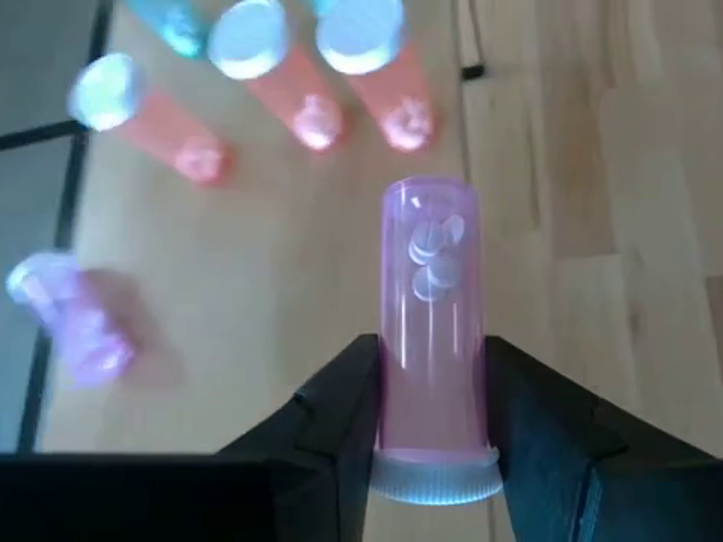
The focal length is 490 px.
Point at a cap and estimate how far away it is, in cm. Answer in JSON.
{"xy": [107, 92], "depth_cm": 17.1}
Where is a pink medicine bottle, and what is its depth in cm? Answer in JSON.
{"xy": [255, 53], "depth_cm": 15.6}
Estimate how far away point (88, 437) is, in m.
0.208
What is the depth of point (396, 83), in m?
0.159
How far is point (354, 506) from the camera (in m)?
0.068
